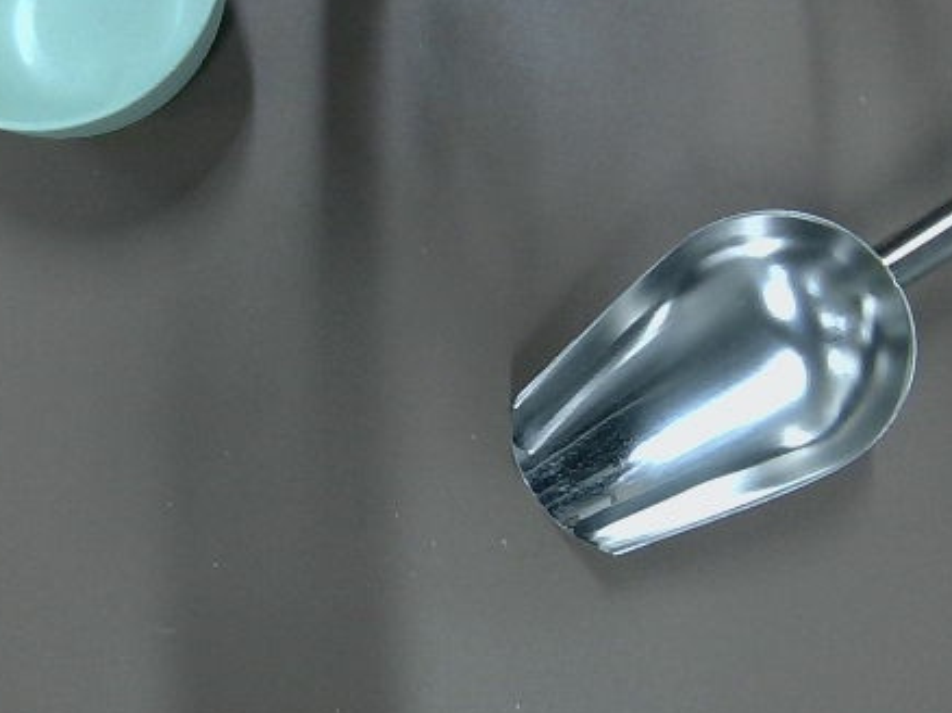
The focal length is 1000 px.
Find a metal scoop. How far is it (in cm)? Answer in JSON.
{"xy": [750, 364], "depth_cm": 37.0}
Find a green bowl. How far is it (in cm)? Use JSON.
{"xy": [51, 3], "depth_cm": 41.5}
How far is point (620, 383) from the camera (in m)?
0.38
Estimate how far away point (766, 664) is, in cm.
38.6
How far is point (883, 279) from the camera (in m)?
0.35
